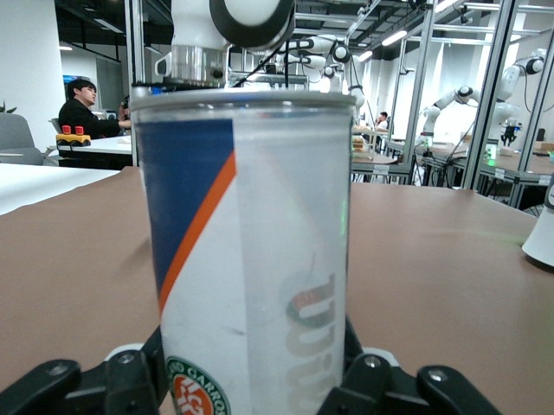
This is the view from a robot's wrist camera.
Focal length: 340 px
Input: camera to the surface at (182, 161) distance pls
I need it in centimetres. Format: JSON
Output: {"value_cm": 8.5}
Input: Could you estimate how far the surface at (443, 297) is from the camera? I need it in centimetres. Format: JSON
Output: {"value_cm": 42.5}
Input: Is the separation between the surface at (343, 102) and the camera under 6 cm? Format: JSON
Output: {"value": false}
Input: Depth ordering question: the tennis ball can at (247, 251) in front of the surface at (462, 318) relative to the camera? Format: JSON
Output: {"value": true}
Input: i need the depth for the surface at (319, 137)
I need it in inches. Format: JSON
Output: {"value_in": 3.5}
